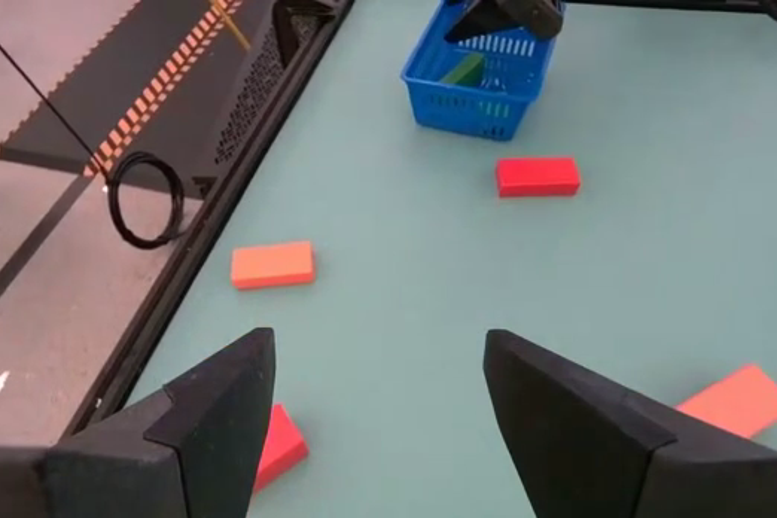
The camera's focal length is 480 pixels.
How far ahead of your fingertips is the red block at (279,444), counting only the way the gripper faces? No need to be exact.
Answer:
13 cm.
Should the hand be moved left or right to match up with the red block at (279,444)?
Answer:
Left.
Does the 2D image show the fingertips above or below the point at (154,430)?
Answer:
Above.
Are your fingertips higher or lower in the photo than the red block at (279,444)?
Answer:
Higher.
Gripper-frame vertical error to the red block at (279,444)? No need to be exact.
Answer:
13 cm down.
